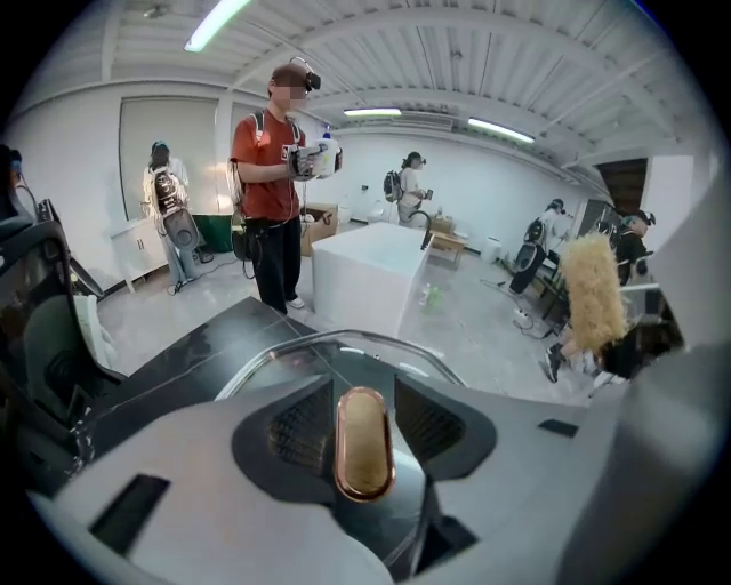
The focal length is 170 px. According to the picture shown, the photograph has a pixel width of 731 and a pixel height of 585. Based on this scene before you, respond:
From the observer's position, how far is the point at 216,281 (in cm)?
154.4

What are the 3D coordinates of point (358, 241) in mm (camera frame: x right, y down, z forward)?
(-47, -368, 1306)

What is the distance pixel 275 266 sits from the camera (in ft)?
3.080

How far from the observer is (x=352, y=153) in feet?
12.146

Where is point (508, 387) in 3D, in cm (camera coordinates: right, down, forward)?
(103.5, 71.0, 91.3)

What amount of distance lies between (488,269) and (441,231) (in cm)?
122.5

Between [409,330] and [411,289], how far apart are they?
49.4 cm

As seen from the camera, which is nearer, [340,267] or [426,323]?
[340,267]

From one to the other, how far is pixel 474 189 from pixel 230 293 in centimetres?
464.0

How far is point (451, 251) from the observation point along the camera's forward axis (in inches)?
136.87

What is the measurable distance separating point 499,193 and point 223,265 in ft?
16.976

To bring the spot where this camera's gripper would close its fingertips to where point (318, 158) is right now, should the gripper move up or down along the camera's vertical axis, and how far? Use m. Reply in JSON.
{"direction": "up", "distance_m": 0.555}

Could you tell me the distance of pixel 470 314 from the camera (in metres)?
1.621

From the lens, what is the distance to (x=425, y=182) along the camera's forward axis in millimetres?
3423

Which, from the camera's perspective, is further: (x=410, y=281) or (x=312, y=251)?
(x=312, y=251)

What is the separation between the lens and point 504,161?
2.543 metres

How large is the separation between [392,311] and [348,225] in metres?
3.552

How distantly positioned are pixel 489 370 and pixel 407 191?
7.209 feet

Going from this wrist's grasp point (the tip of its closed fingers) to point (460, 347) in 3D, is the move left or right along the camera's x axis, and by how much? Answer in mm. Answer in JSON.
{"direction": "right", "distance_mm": 765}

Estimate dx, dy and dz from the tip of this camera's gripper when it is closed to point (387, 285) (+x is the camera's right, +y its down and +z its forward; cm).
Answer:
(12.8, -7.6, 87.3)

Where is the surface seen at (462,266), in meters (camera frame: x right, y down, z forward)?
(1.740, -0.394, 2.806)

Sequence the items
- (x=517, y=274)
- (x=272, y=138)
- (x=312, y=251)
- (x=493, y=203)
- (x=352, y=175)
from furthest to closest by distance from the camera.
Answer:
(x=352, y=175) > (x=493, y=203) > (x=517, y=274) > (x=312, y=251) > (x=272, y=138)

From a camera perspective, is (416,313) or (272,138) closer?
(272,138)

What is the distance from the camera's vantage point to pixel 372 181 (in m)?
3.843

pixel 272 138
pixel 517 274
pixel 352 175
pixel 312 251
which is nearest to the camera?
pixel 272 138

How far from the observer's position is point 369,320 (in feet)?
3.818

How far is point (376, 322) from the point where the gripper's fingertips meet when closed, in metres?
1.056
